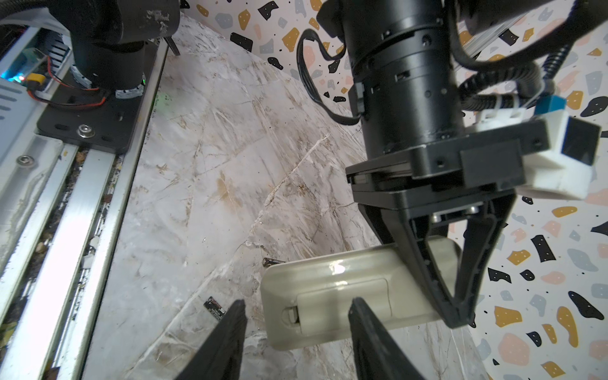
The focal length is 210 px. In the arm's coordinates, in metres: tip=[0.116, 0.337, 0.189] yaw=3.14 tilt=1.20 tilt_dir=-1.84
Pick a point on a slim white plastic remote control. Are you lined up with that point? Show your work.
Slim white plastic remote control: pixel (329, 282)
Where the gripper would land if it went straight down: (196, 338)
Error right in the image ≈ 0.033 m
Error up in the image ≈ 0.018 m
Image right, in the arm's axes = (cos(yaw), sin(yaw)) = (cos(3.14), sin(3.14)) = (-1.000, 0.002)
Image up, in the arm's axes = (-sin(yaw), cos(yaw)) = (-0.002, -1.000)
Move = error right · image right + error up · image up = 0.033 · (-1.000, 0.002) + 0.018 · (-0.002, -1.000) = (-0.033, -0.018) m
Goal = tip + move = (0.116, 0.337) + (-0.033, -0.018) = (0.083, 0.319) m
Distance to move = √((-0.033)² + (-0.018)²) = 0.038 m
Lined up (within 0.02 m)? 0.038 ≥ 0.02, so no
